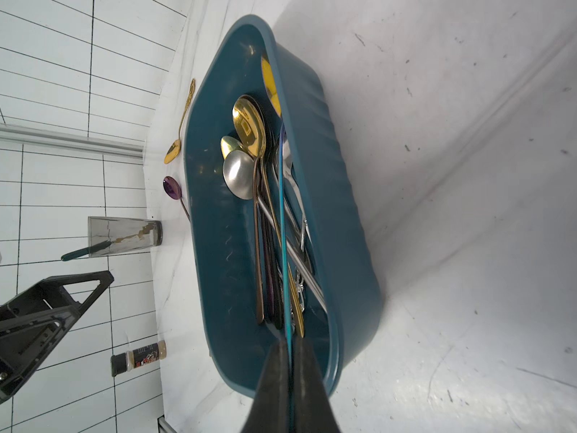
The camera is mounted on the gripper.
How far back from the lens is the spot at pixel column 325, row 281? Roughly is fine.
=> 12cm
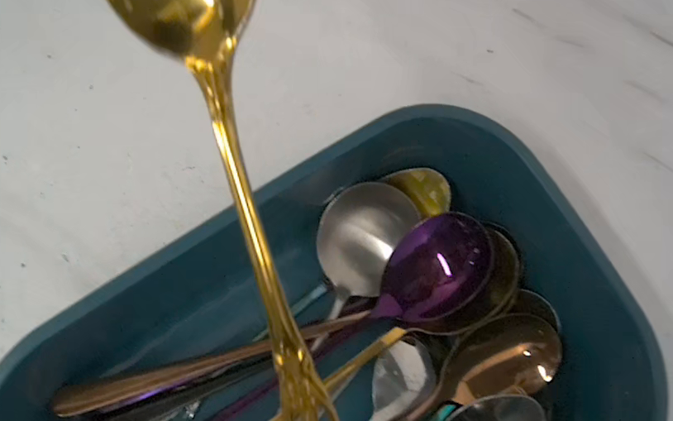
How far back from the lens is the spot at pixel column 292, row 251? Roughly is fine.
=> 27cm
